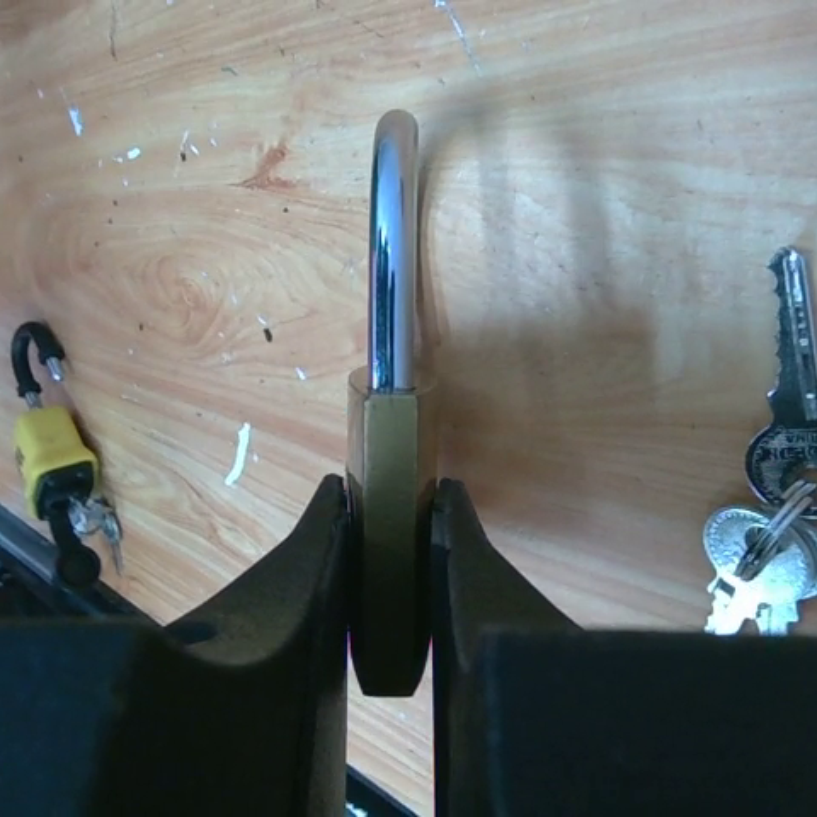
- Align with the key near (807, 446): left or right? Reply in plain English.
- To reach the key near (807, 446), the hand has to go right.
